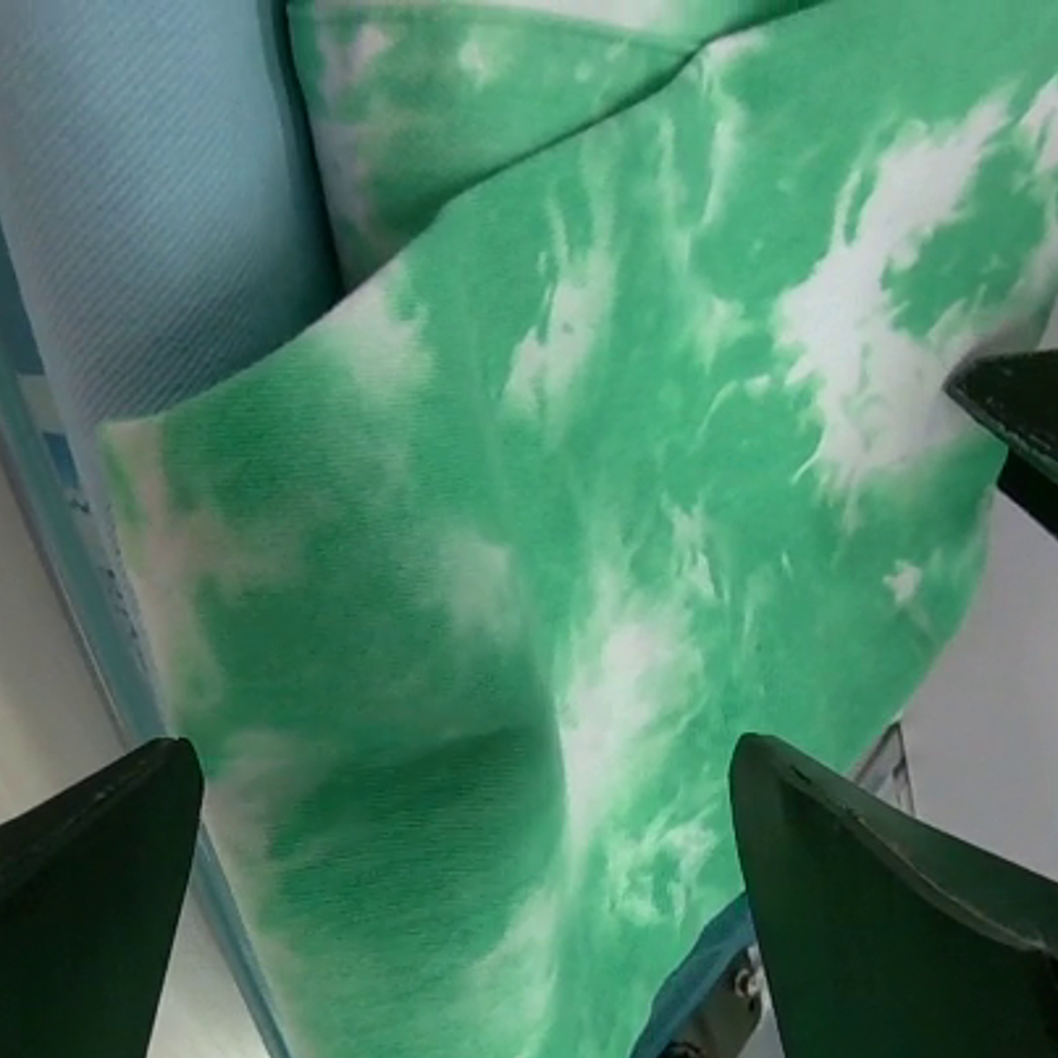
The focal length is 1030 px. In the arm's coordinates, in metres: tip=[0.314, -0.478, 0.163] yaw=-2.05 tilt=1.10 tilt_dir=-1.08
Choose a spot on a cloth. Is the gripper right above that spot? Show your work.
Cloth: at (613, 492)
Where the gripper would land: (444, 761)
Error right in the picture ≈ 0.065 m
Error up in the picture ≈ 0.045 m
Picture right, in the arm's axes = (cos(yaw), sin(yaw)) = (cos(-2.05), sin(-2.05)) = (-0.461, -0.887)
Picture up, in the arm's axes = (-sin(yaw), cos(yaw)) = (0.887, -0.461)
Move = error right × picture right + error up × picture up = 0.065 × (-0.461, -0.887) + 0.045 × (0.887, -0.461) = (0.010, -0.078) m
Target = tip + move = (0.314, -0.478) + (0.010, -0.078) = (0.324, -0.556) m
Distance to move = √(0.010² + (-0.078)²) = 0.079 m
Lined up (within 0.02 m)? 0.079 ≥ 0.02, so no
